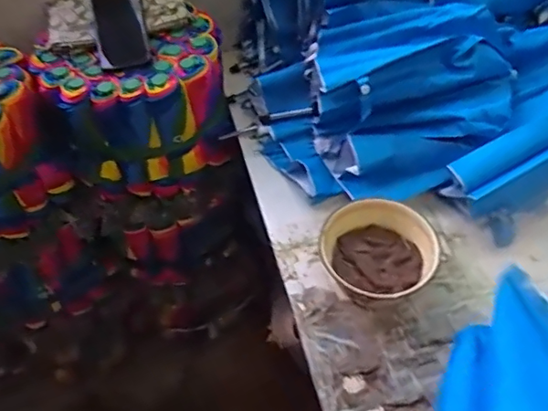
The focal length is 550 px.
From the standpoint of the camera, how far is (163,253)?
1.11 metres

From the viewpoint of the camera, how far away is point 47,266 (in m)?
1.09

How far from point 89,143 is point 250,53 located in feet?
1.17

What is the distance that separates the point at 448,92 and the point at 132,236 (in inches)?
24.84

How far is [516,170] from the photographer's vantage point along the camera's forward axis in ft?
2.38

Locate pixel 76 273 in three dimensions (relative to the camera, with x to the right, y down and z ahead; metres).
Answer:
(-0.405, 0.140, 1.122)

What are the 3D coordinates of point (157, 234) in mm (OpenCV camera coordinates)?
(-224, 55, 1055)

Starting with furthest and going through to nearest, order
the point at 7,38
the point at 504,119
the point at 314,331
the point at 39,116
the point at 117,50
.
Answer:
the point at 117,50
the point at 7,38
the point at 39,116
the point at 504,119
the point at 314,331

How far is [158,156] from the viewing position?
89.1cm

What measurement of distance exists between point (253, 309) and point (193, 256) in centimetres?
34.2

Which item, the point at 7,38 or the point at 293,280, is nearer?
the point at 293,280

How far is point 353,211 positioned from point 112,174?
0.42 meters

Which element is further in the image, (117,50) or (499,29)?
(117,50)

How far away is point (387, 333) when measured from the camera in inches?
26.80

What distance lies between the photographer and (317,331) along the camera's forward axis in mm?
685

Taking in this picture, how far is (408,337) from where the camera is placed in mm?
678

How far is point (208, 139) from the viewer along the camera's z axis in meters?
0.91

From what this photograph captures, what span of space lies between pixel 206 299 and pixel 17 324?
0.40 m

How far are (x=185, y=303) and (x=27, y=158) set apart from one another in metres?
0.50

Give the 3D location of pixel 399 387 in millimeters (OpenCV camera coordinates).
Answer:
(146, 211, 635)

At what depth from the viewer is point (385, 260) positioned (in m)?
0.70

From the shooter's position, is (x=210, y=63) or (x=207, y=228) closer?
(x=210, y=63)

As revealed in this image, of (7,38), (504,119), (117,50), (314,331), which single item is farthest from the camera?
(117,50)
